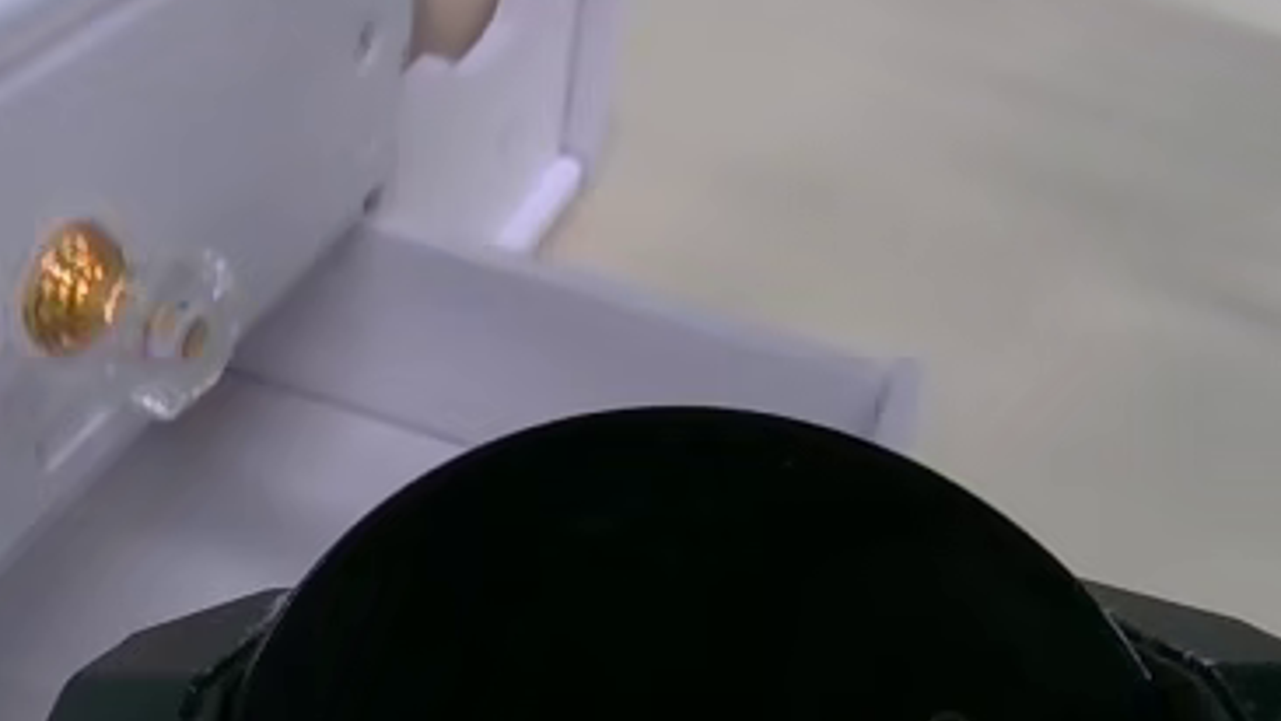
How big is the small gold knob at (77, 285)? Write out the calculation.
Actual span ≈ 1.4 cm
Endpoints: (37, 342), (110, 240)
Span in the image = √((110 - 37)² + (342 - 240)²) = 125 px
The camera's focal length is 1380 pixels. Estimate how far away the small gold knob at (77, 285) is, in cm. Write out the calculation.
Depth = focal length · actual span / span in the image = 1380 · 1.4 / 125 = 15.5 cm
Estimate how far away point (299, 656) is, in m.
0.07
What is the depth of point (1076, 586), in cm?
7.5
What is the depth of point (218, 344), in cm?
17.4
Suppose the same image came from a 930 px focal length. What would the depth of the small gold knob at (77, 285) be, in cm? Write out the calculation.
Depth = focal length · actual span / span in the image = 930 · 1.4 / 125 = 10.4 cm
